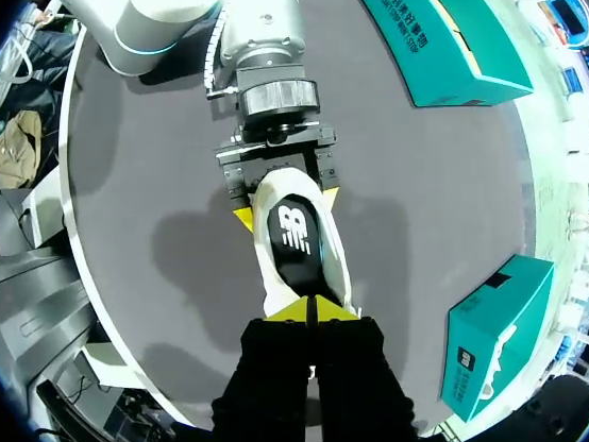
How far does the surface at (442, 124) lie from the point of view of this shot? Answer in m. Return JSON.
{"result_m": 0.317}
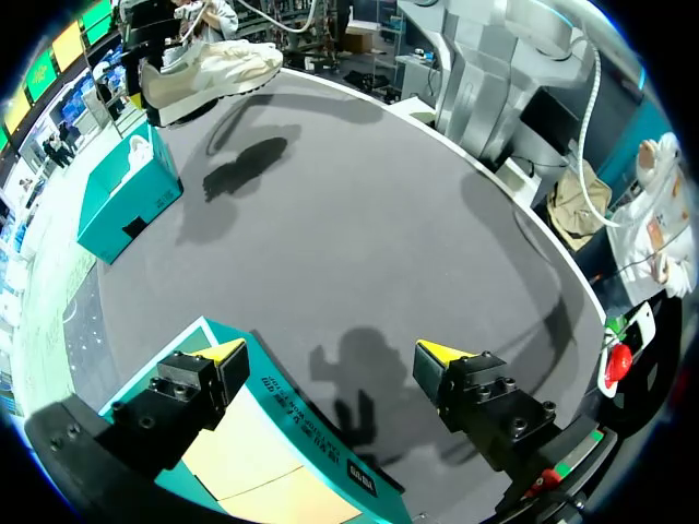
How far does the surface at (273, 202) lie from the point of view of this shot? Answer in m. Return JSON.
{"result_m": 0.435}
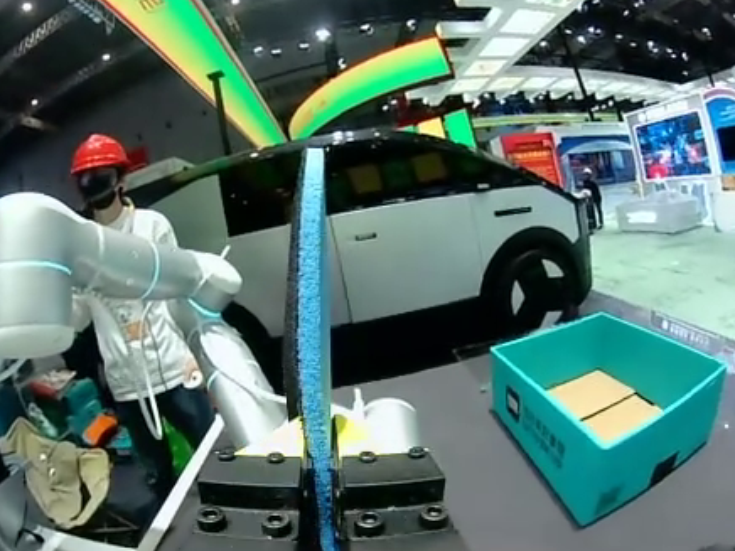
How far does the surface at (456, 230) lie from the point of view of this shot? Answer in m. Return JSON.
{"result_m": 2.617}
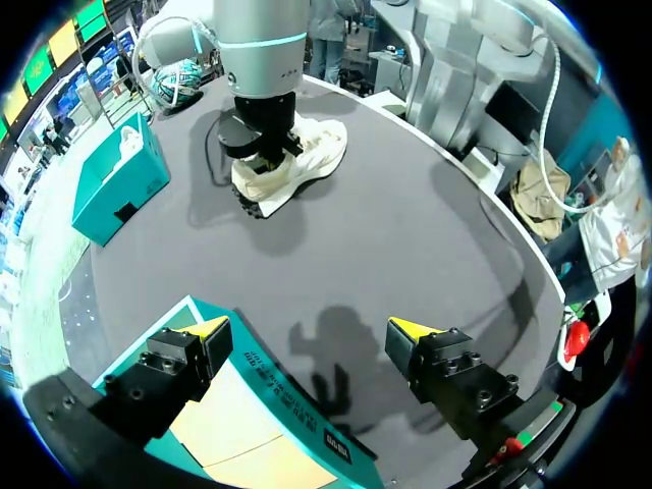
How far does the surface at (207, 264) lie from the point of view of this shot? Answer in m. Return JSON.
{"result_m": 0.367}
